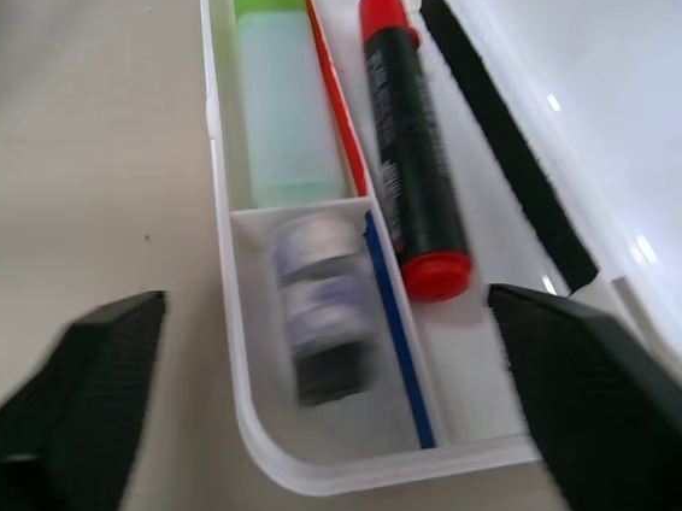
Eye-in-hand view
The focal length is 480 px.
1. Any idea how wide the red cap at <434, 276> is?
0.6 in.
2. What depth would a depth sensor at the camera report for the red cap at <434, 276>?
4.7 in.
